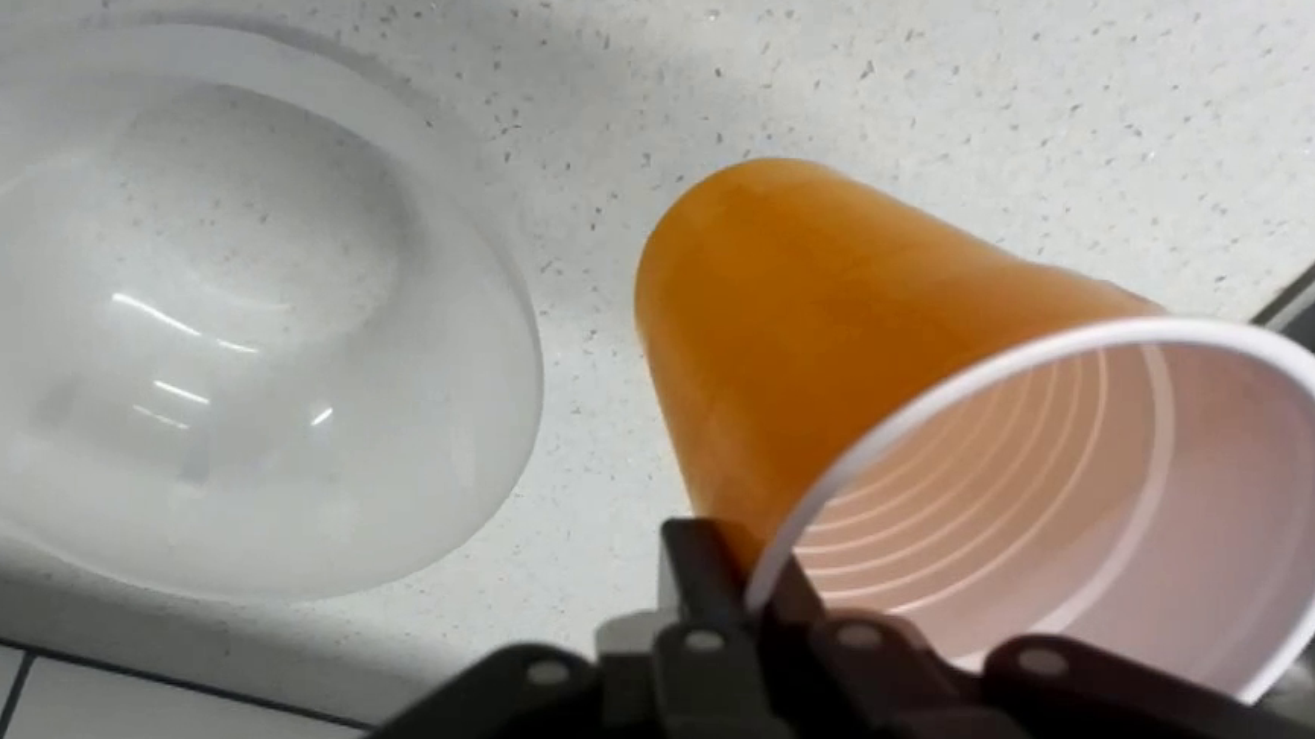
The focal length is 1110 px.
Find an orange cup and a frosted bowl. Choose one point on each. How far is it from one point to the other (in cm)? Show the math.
Orange cup: at (814, 335), depth ≈ 16.5 cm
Frosted bowl: at (190, 335), depth ≈ 41.3 cm
Offset across the image ≈ 16.8 cm
Depth offset = 41.3 − 16.5 = 24.8 cm
Total distance = √(offset across the image² + depth offset²) = √(16.8² + 24.8²) = 30.0 cm
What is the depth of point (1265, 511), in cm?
17.9
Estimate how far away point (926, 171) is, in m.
0.37
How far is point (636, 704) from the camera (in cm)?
12.6
